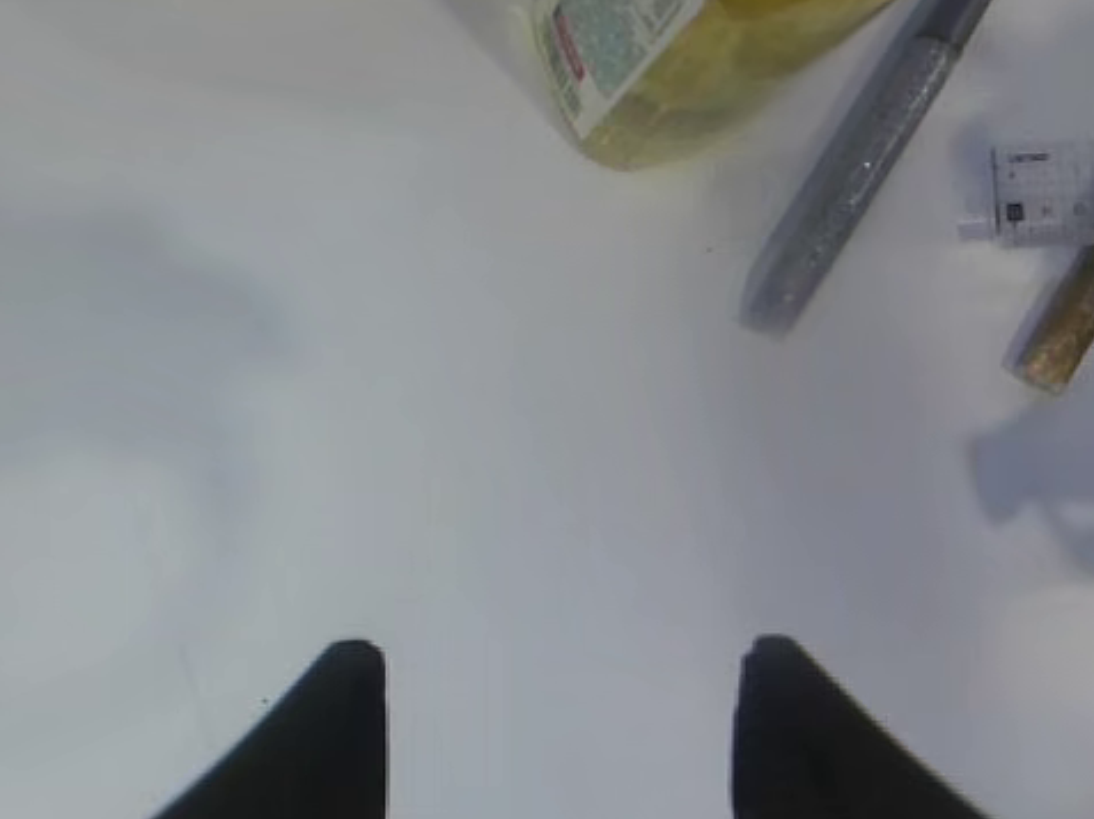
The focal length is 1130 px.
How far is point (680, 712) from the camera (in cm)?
32.1
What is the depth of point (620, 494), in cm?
31.9
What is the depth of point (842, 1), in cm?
21.1
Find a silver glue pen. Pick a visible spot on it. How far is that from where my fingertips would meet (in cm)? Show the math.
Where the fingertips would meet: pixel (564, 716), depth: about 12.0 cm
Silver glue pen: pixel (877, 138), depth: about 32.7 cm
Ahead = object depth - fingertip depth = 32.7 - 12.0 = 20.7 cm
Right of the fingertips: about 9.4 cm
Down from the fingertips: about -11.2 cm
Distance = sqrt(ahead^2 + right^2 + down^2) = sqrt(20.7^2 + 9.4^2 + (-11.2)^2) = 25.3 cm
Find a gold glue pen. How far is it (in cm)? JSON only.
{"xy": [1092, 294], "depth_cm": 34.0}
